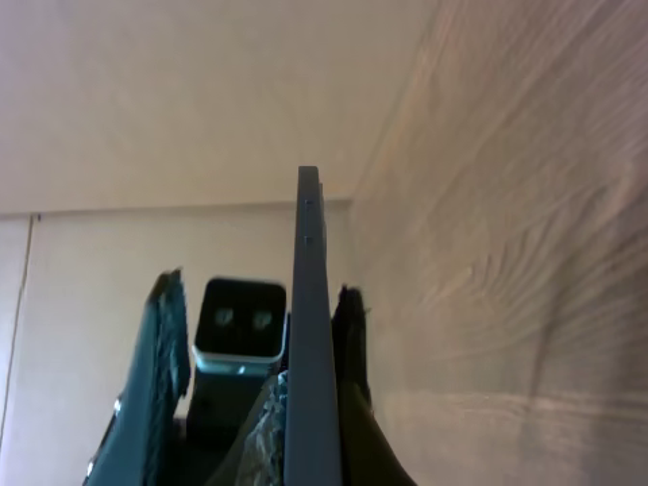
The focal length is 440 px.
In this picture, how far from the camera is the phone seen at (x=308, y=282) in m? 0.101
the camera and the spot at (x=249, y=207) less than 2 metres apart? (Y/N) Y
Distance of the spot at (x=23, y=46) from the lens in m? 0.437
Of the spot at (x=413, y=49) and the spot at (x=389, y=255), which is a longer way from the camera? spot at (x=389, y=255)
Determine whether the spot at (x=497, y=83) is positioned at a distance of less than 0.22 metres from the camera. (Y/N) N
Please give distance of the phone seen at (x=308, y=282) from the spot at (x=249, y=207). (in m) 0.877
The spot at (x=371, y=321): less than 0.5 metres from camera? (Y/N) N
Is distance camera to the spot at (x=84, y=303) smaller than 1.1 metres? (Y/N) Y
